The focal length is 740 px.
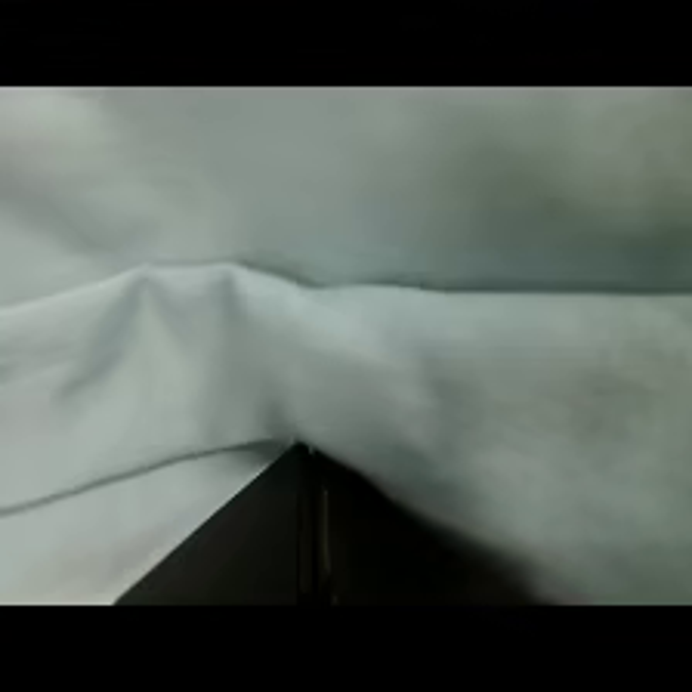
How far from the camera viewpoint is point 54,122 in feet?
0.49

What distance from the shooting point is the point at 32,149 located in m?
0.15
